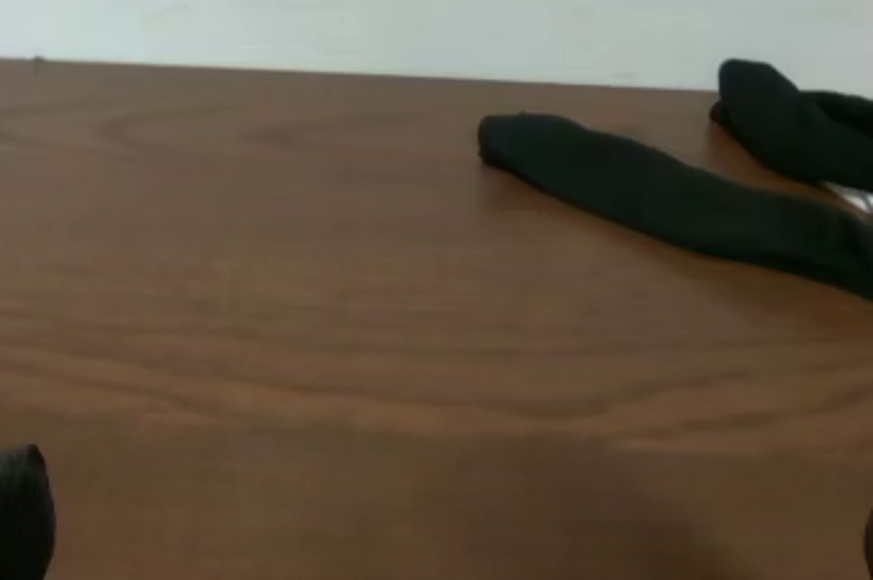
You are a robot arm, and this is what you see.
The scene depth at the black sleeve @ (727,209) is 439 millimeters.
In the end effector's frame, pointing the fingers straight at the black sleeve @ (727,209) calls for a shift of 139 millimeters to the right and 108 millimeters down.
